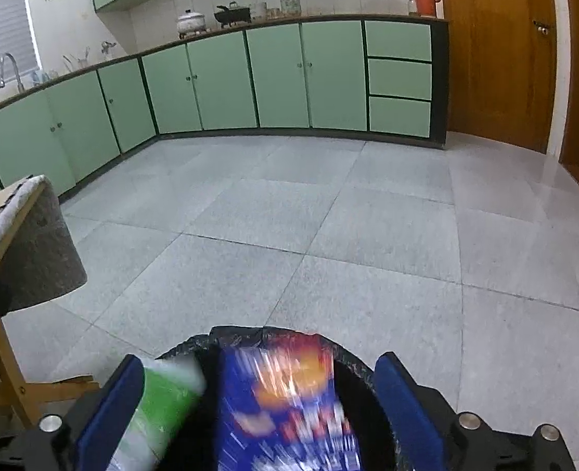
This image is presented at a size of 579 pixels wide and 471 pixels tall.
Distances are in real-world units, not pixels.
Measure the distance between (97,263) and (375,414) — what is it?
3.770 feet

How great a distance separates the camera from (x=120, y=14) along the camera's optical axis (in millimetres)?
2242

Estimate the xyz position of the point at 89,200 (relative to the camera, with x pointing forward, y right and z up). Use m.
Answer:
(1.633, -1.177, 0.240)

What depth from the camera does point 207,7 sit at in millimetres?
2158

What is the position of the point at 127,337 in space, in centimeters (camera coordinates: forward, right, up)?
(76.6, -44.3, -27.5)

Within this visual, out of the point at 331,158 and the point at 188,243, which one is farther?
the point at 331,158

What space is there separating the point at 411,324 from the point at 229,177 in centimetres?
117.2

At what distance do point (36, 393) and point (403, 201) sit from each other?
52.02 inches

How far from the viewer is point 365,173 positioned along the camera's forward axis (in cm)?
150.1

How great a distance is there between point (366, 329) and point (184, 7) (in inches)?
114.40

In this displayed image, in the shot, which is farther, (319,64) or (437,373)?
(319,64)

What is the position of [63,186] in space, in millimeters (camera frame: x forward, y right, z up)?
(1654, -1423, 357)

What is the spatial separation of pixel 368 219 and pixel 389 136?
931mm

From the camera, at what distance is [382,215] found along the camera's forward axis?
3.852ft

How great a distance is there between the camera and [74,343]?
2.448 feet

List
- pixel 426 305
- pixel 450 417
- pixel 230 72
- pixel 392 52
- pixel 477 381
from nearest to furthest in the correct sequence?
pixel 450 417 < pixel 477 381 < pixel 426 305 < pixel 392 52 < pixel 230 72

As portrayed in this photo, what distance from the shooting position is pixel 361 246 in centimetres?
102.4

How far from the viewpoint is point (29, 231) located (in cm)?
44.7

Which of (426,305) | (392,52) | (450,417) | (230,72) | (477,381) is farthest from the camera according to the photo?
(230,72)

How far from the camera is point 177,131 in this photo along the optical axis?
2.353 m

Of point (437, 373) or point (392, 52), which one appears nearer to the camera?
point (437, 373)

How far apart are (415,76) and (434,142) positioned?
0.411 meters

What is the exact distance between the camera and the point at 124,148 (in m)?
2.133
